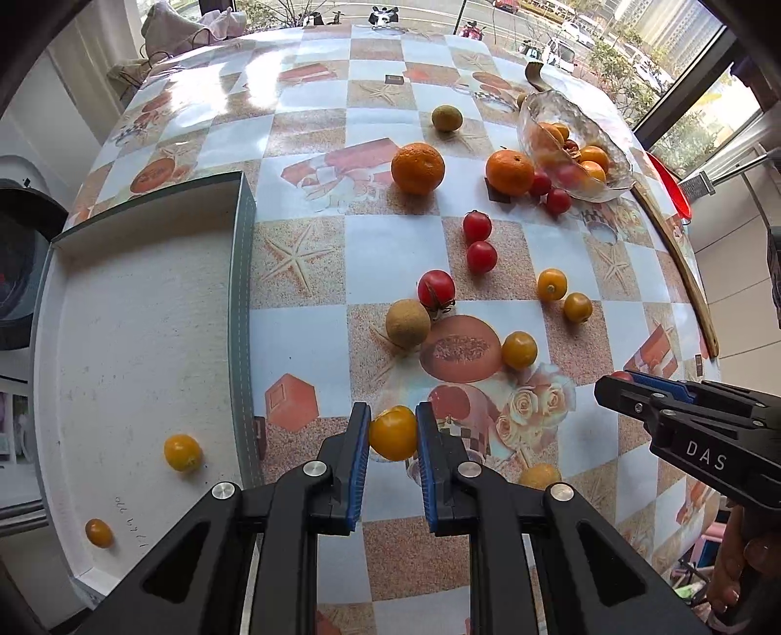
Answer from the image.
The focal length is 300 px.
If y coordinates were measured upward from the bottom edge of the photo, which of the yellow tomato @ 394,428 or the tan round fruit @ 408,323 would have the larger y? The tan round fruit.
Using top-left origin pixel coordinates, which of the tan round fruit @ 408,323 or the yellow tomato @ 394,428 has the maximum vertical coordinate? The yellow tomato.
